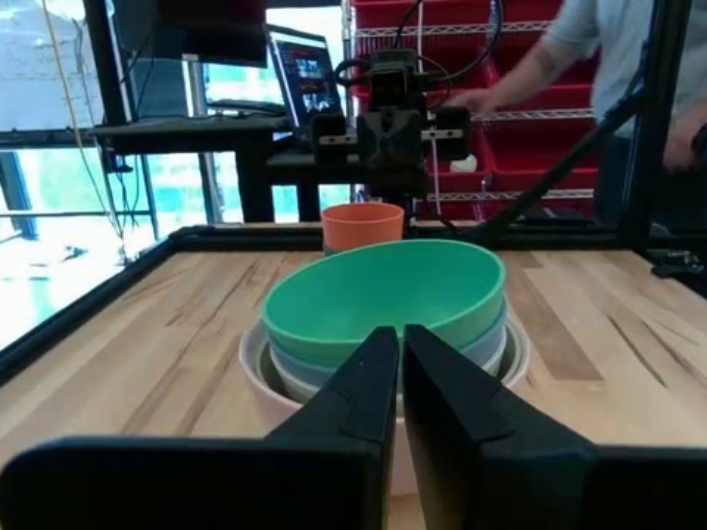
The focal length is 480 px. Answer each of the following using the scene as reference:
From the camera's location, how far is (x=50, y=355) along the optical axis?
1.584 ft

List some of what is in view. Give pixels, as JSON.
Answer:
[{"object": "person", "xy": [619, 56]}]

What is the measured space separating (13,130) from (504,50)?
3166mm

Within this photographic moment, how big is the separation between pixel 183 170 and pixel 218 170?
0.927ft

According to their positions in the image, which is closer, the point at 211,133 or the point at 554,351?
the point at 554,351

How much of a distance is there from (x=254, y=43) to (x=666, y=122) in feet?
3.799

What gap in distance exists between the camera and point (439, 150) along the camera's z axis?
1.893 feet

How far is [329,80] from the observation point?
129.8 centimetres

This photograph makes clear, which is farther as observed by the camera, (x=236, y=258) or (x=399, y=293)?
(x=236, y=258)

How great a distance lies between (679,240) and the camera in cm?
71.1

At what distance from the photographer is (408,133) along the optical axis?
539 millimetres

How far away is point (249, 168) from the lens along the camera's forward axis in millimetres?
1083

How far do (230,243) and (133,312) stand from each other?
243 mm

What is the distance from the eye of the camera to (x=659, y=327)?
50.0 cm

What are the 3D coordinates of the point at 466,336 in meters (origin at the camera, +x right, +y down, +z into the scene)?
(0.057, 0.036, 0.242)

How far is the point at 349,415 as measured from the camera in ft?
0.209

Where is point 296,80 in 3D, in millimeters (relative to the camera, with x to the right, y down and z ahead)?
(-138, -446, 1151)

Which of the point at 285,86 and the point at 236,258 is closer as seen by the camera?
the point at 236,258
